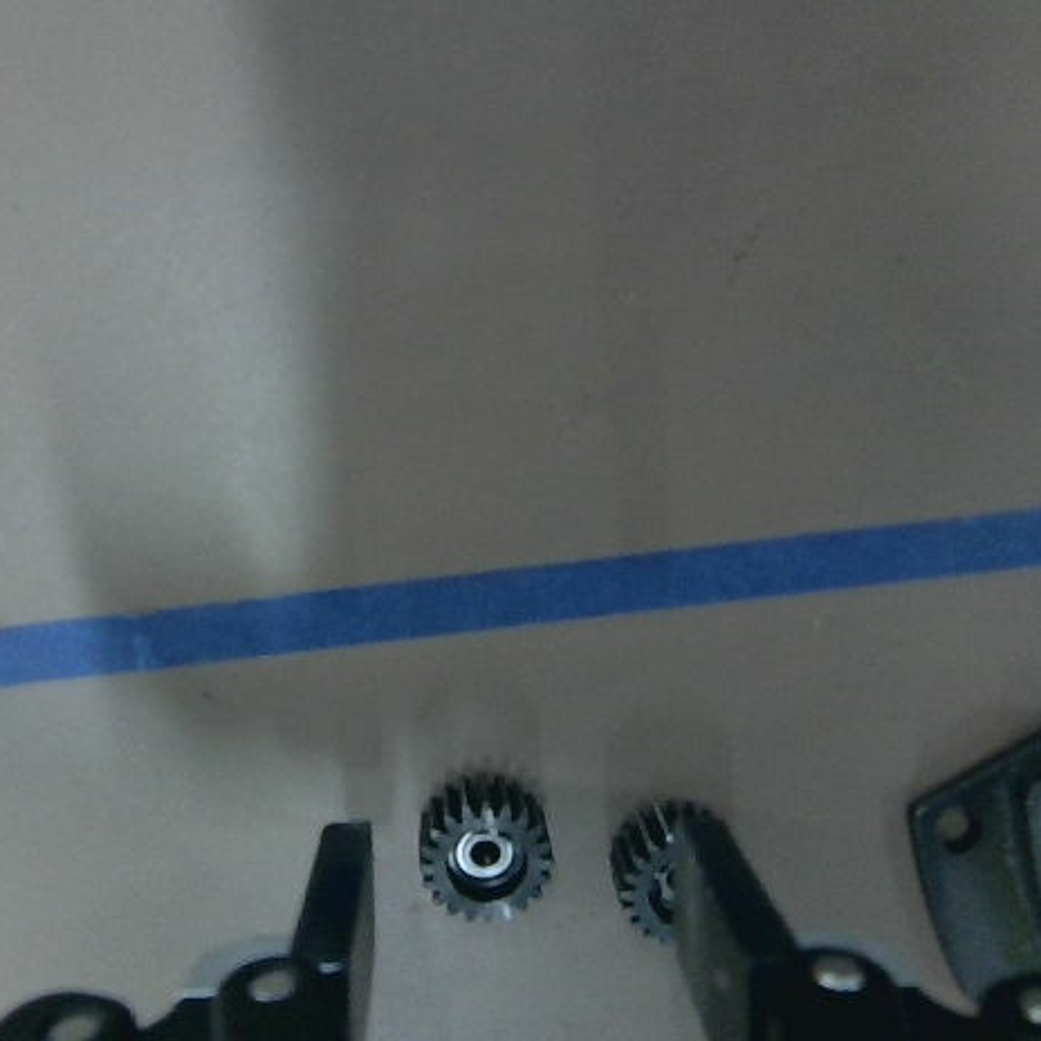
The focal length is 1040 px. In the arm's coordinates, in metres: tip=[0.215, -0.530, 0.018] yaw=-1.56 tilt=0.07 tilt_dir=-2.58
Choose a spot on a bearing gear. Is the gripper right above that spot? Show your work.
Bearing gear: at (481, 855)
Where the gripper would land: (515, 845)
Gap right in the picture: about -0.005 m
Gap up in the picture: about -0.003 m
Picture right, in the arm's axes = (cos(yaw), sin(yaw)) = (cos(-1.56), sin(-1.56)) = (0.011, -1.000)
Picture up, in the arm's axes = (-sin(yaw), cos(yaw)) = (1.000, 0.011)
Move = gap right * picture right + gap up * picture up = -0.005 * (0.011, -1.000) + (-0.003) * (1.000, 0.011) = (-0.003, 0.005) m
Target = tip + move = (0.215, -0.530) + (-0.003, 0.005) = (0.212, -0.525) m
Distance to move = sqrt((-0.003)^2 + 0.005^2) = 0.006 m
Lined up (within 0.02 m)? 0.006 < 0.02, so yes
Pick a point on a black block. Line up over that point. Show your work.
Black block: at (1030, 826)
Where the gripper would land: (515, 845)
Gap right in the picture: about 0.085 m
Gap up in the picture: about 0.001 m
Picture right, in the arm's axes = (cos(yaw), sin(yaw)) = (cos(-1.56), sin(-1.56)) = (0.011, -1.000)
Picture up, in the arm's axes = (-sin(yaw), cos(yaw)) = (1.000, 0.011)
Move = gap right * picture right + gap up * picture up = 0.085 * (0.011, -1.000) + 0.001 * (1.000, 0.011) = (0.002, -0.085) m
Target = tip + move = (0.215, -0.530) + (0.002, -0.085) = (0.217, -0.615) m
Distance to move = sqrt(0.002^2 + (-0.085)^2) = 0.085 m
Lined up already (within 0.02 m)? 0.085 >= 0.02, so no
